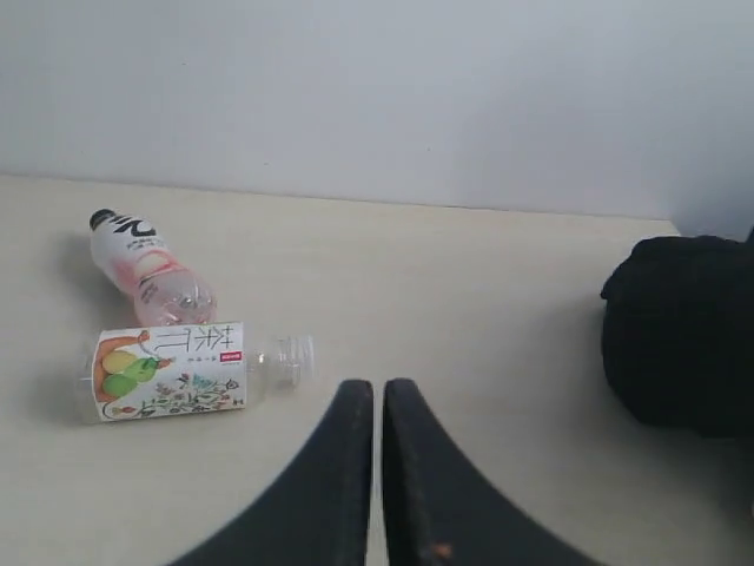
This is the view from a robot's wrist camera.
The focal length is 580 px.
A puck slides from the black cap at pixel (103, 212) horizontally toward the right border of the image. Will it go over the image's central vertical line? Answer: Yes
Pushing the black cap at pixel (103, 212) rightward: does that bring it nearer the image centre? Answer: Yes
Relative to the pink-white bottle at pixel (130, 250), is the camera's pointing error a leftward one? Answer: No
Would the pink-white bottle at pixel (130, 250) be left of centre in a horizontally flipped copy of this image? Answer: No
